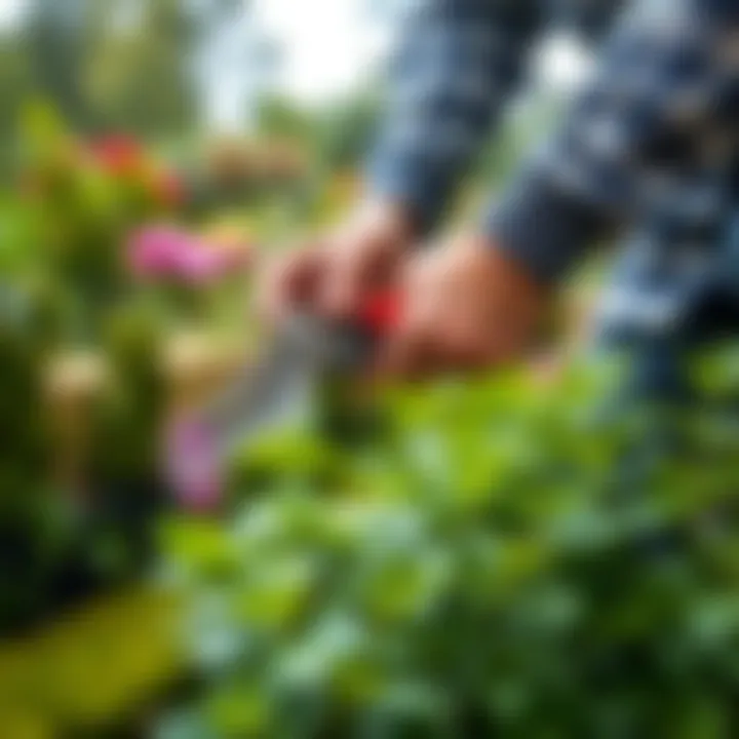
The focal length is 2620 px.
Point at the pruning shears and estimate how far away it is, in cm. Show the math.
Position in the image: (270, 392)
Endpoints: (167, 480), (395, 294)
Size in pixels = sqrt((395 - 167)^2 + (480 - 294)^2) = 294 px
Actual size: about 20.3 cm
Distance from the camera = focal length * actual size / size in pixels = 2620 * 20.3 / 294 = 180.9 cm
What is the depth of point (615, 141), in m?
1.597
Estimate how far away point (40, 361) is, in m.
1.824
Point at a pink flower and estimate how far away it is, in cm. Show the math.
Position in the image: (178, 257)
Endpoints: (128, 247), (236, 268)
Size in pixels = sqrt((236 - 128)^2 + (268 - 247)^2) = 110 px
Actual size: about 7.9 cm
Distance from the camera = focal length * actual size / size in pixels = 2620 * 7.9 / 110 = 188.2 cm
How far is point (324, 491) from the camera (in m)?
1.583
